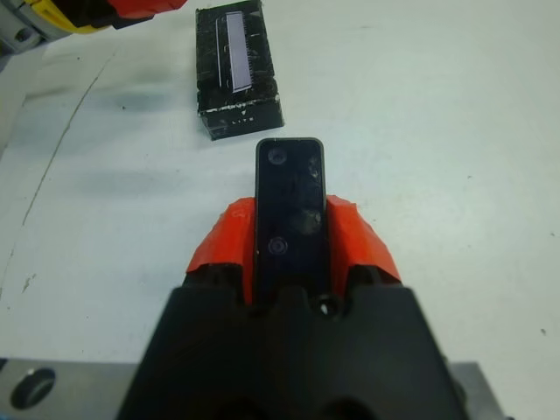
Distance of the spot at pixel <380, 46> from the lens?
Around 0.203 m.
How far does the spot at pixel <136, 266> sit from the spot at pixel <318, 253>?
Roughly 0.120 m in a straight line.
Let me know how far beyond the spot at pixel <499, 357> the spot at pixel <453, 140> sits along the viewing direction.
0.044 m.
